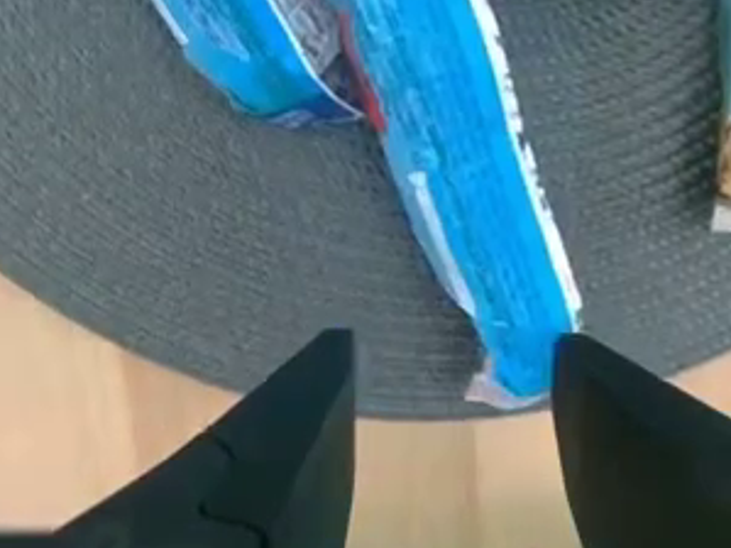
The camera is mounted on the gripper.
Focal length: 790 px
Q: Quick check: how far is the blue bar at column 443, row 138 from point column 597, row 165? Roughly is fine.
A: The segment joining the blue bar at column 443, row 138 and point column 597, row 165 has a length of 3 in.
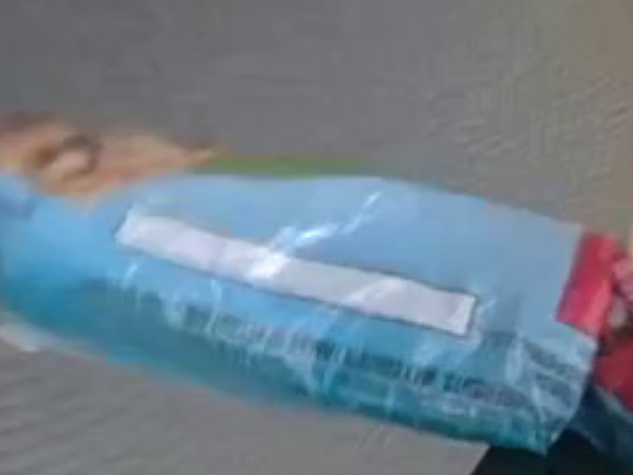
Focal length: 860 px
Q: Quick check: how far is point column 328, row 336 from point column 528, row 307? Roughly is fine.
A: The segment joining point column 328, row 336 and point column 528, row 307 has a length of 1 in.
